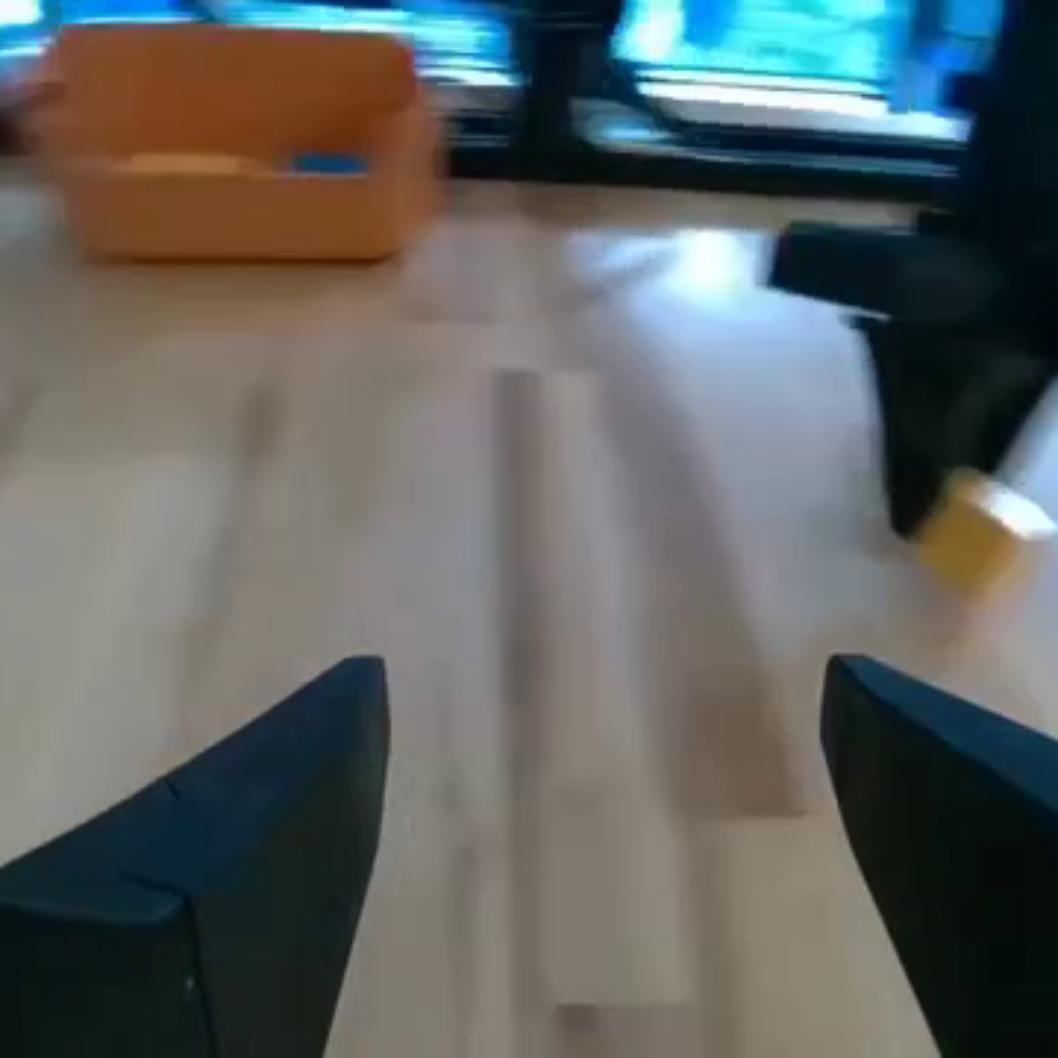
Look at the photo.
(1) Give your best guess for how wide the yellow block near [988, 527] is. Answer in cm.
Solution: Best guess: 3.4 centimeters.
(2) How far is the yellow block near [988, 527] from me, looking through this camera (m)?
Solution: The yellow block near [988, 527] sits about 0.327 meters away.
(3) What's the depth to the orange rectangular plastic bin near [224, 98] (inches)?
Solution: Maybe 20.9 inches.
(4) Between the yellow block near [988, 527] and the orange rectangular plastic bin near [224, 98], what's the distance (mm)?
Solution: I'd say 455 millimeters.
